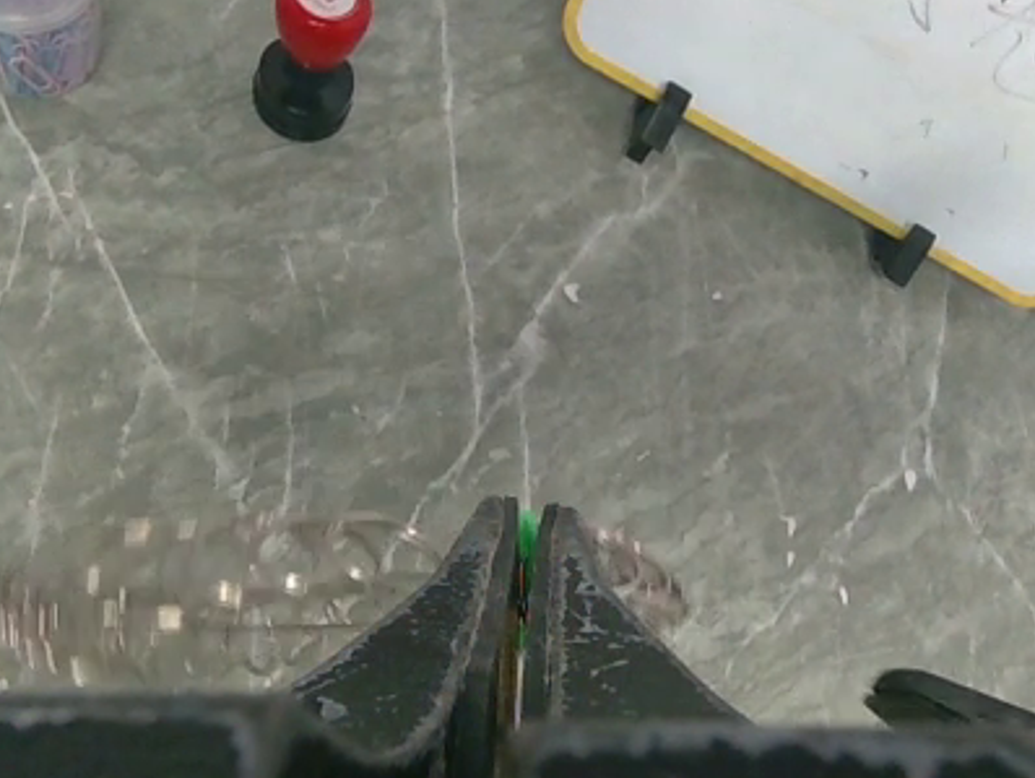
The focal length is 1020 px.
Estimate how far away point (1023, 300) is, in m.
0.538
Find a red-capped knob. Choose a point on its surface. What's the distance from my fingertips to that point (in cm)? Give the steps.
Where the fingertips would meet: at (588, 531), depth ≈ 14.9 cm
Red-capped knob: at (326, 6), depth ≈ 37.7 cm
Forward = object depth − fingertip depth = 37.7 − 14.9 = 22.8 cm
Right of the fingertips ≈ -9.5 cm
Down from the fingertips ≈ -16.6 cm
Total distance = √(forward² + right² + down²) = √(22.8² + (-9.5)² + (-16.6)²) = 29.8 cm
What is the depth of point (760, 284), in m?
0.509
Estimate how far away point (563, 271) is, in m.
0.469
